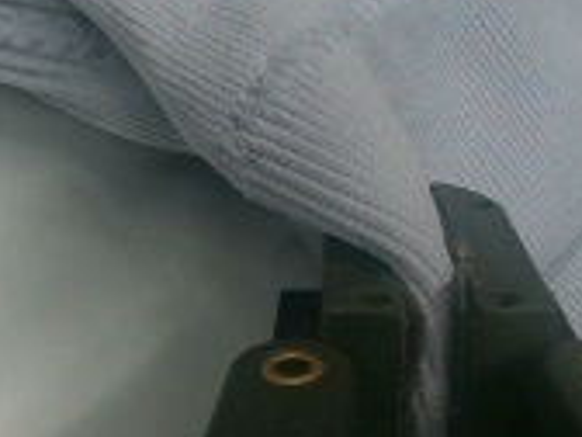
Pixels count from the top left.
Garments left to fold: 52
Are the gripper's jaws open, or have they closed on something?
Closed on something

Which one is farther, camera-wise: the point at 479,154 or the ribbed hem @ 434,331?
point at 479,154

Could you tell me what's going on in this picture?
A dark gripper is at the lower right, with a fold of light blue-grey ribbed fabric pinched between its jaws. The rest of the fabric spreads across the top and right of the view. A plain, pale surface shows at the lower left.

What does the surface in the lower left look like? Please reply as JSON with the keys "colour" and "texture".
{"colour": "pale grey-green", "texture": "smooth"}

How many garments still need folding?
52 garments

